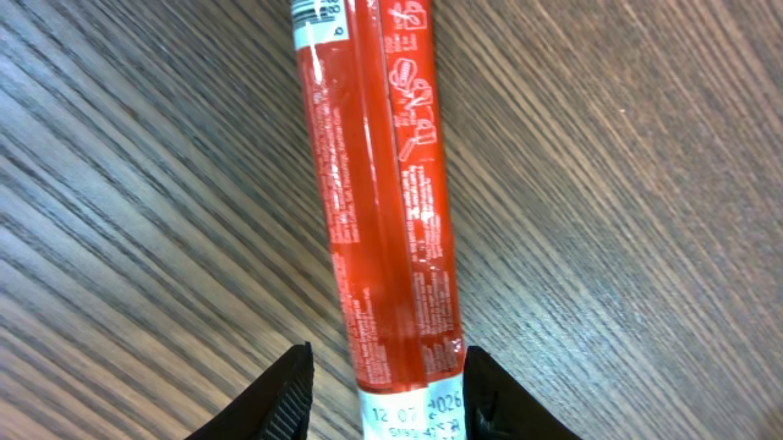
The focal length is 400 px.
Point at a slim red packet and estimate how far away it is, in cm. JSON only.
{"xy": [362, 38], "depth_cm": 7.6}
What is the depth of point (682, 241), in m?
0.105
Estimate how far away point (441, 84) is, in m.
0.093
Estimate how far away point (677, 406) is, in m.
0.119
